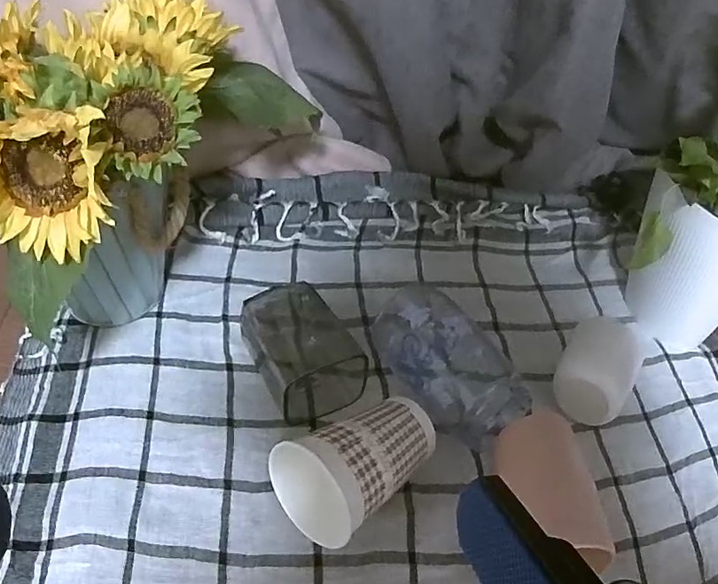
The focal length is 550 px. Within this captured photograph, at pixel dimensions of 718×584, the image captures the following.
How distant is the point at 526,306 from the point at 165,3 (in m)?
0.40

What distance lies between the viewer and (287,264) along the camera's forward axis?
518 mm

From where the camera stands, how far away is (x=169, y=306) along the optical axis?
46.4 cm

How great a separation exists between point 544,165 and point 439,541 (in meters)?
0.39

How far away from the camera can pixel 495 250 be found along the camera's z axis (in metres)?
0.56

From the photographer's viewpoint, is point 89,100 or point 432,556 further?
point 432,556

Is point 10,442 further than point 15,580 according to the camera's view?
Yes

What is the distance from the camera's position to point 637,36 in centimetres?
48.2

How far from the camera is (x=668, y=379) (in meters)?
0.45

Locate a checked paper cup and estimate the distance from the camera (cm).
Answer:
(350,464), 29.5 cm

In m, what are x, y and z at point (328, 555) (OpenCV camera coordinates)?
(-0.013, 0.164, 0.315)

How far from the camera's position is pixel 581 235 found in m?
0.59

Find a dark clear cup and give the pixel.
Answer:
(303,353)

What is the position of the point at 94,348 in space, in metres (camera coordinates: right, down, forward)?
(-0.222, 0.047, 0.420)

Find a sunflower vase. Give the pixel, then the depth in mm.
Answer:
[114,273], 398 mm

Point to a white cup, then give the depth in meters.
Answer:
[596,358], 0.386 meters

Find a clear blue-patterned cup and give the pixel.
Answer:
(448, 358)

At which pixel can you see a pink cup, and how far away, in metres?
(550, 469), 0.312 metres

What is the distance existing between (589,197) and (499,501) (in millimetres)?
564

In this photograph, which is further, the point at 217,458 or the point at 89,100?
the point at 217,458

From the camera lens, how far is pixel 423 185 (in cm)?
57.2

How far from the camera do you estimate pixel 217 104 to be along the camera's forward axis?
1.311 ft

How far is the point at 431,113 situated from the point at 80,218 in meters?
0.35
